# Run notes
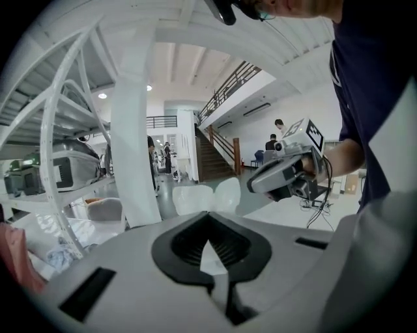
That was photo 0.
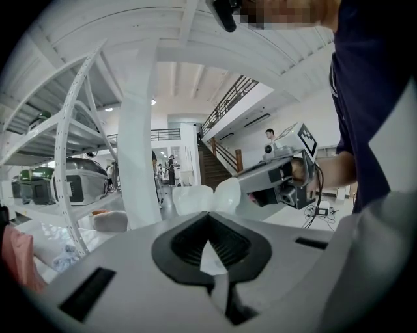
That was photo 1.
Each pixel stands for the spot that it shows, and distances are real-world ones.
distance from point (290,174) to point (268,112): 4.04 metres
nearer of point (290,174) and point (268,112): Point (290,174)
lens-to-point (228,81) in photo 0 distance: 3.15 metres
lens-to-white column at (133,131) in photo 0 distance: 0.53 metres
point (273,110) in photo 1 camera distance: 2.84 metres
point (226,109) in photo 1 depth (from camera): 3.76 metres
